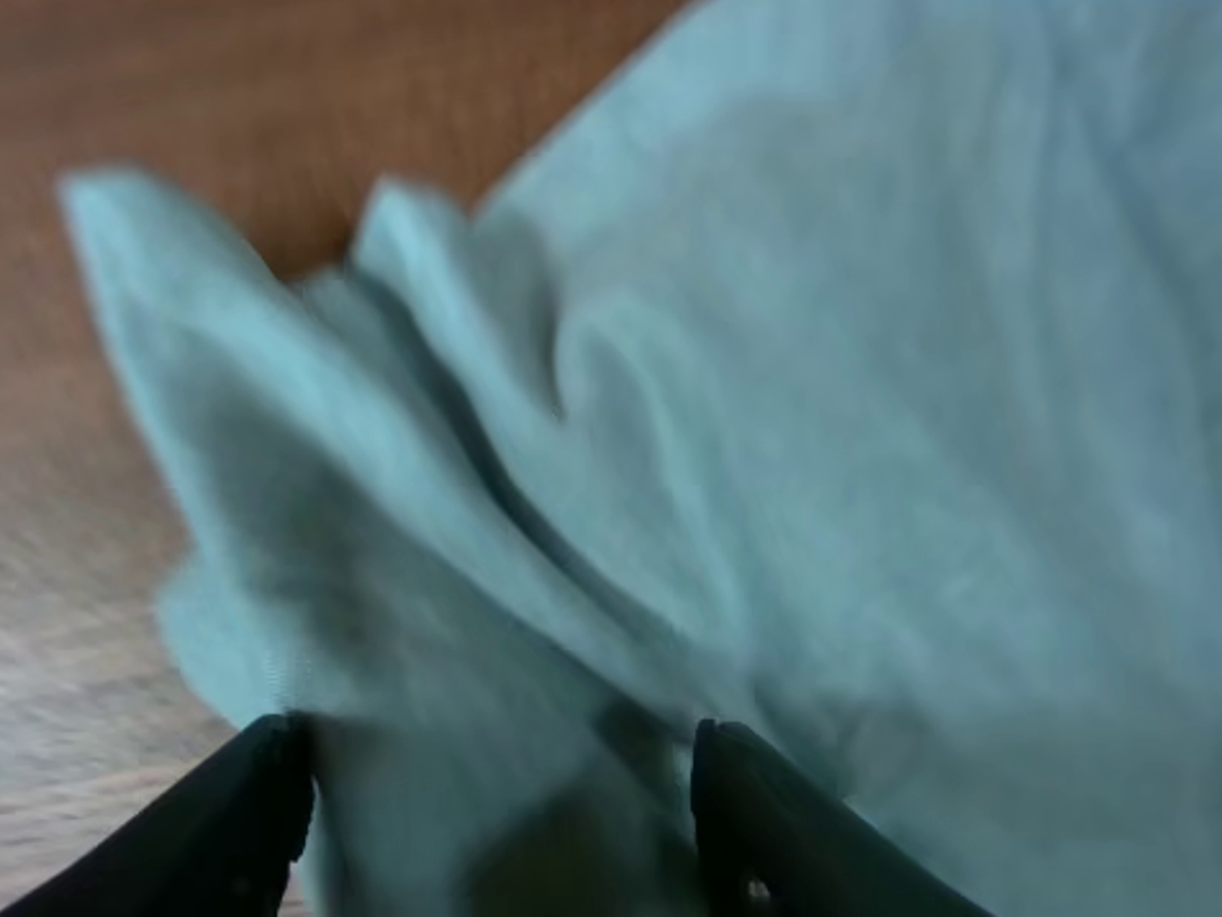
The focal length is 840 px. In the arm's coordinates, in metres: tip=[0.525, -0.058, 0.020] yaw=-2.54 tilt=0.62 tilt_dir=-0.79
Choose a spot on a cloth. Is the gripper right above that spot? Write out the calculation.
Cloth: at (802, 432)
Where the gripper would land: (512, 739)
Offset right in the image ≈ 0.039 m
Offset up in the image ≈ 0.040 m
Image right, in the arm's axes = (cos(yaw), sin(yaw)) = (cos(-2.54), sin(-2.54)) = (-0.824, -0.566)
Image up, in the arm's axes = (-sin(yaw), cos(yaw)) = (0.566, -0.824)
Move = offset right × image right + offset up × image up = 0.039 × (-0.824, -0.566) + 0.040 × (0.566, -0.824) = (-0.009, -0.055) m
New position = tip + move = (0.525, -0.058) + (-0.009, -0.055) = (0.516, -0.113) m
Length of the move = √((-0.009)² + (-0.055)²) = 0.056 m
Lined up (within 0.02 m)? 0.056 ≥ 0.02, so no
